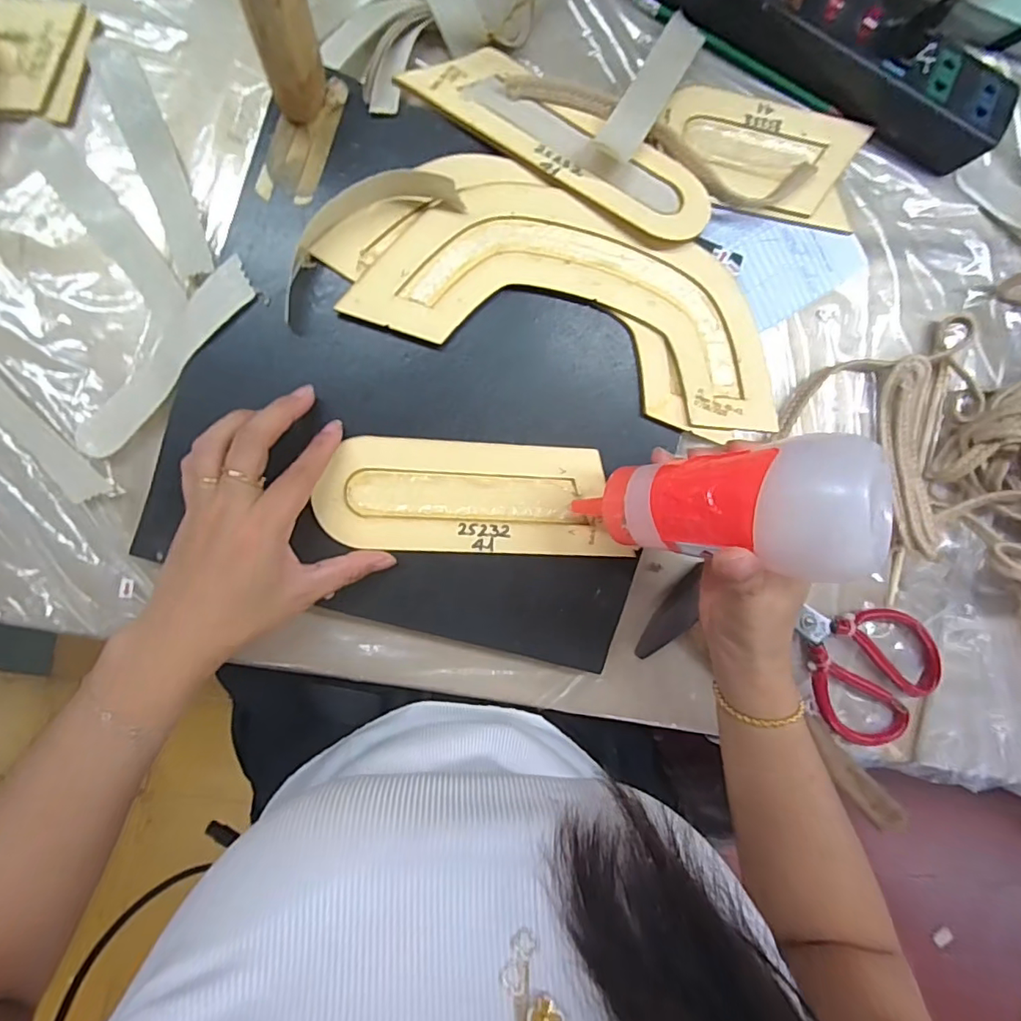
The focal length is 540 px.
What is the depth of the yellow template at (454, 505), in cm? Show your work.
Opposite edges: (317, 485), (600, 495)
True span: about 18.0 cm
Span in the image = sqrt((600 - 317)^2 + (495 - 485)^2) = 283 px
Depth = focal length * true span / span in the image = 540 * 18.0 / 283 = 34.3 cm
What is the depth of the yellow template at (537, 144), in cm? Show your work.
Opposite edges: (439, 64), (704, 228)
True span: about 19.5 cm
Span in the image = sqrt((704 - 439)^2 + (228 - 64)^2) = 312 px
Depth = focal length * true span / span in the image = 540 * 19.5 / 312 = 33.8 cm
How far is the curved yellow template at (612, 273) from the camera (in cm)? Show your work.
Opposite edges: (360, 275), (776, 417)
True span: about 27.6 cm
Span in the image = sqrt((776 - 360)^2 + (417 - 275)^2) = 440 px
Depth = focal length * true span / span in the image = 540 * 27.6 / 440 = 33.9 cm
